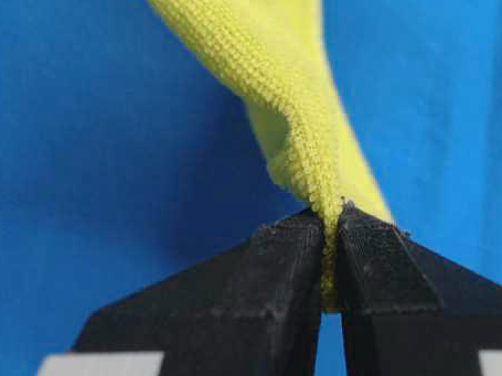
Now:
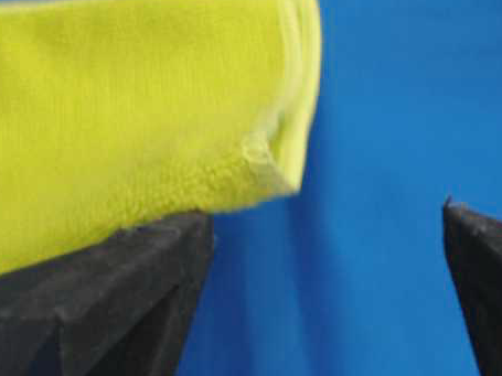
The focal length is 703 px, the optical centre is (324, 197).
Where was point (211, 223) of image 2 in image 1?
on the gripper
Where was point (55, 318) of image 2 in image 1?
on the gripper
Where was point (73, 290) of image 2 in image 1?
on the gripper
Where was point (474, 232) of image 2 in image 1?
on the gripper
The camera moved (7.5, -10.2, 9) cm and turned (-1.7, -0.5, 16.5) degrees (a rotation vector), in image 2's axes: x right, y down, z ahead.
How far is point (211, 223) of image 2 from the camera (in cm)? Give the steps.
In image 1: it moves with the camera, so can't triangulate
Depth ≈ 15.9 cm
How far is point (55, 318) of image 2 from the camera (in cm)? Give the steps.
In image 1: it moves with the camera, so can't triangulate
Depth ≈ 9.2 cm
